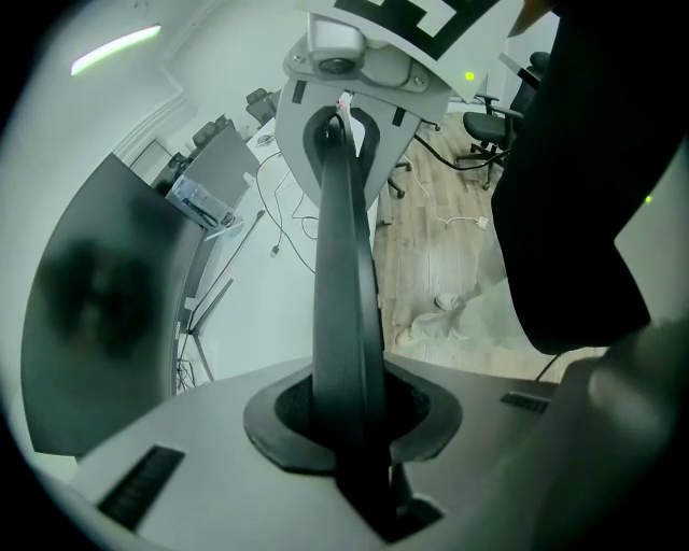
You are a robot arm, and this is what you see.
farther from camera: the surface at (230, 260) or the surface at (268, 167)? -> Looks like the surface at (268, 167).
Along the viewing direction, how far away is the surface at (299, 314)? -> It's 319 mm away.
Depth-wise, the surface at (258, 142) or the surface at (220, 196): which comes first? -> It's the surface at (220, 196).
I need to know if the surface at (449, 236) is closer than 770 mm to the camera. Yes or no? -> no
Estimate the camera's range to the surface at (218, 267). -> Somewhere near 477 mm.
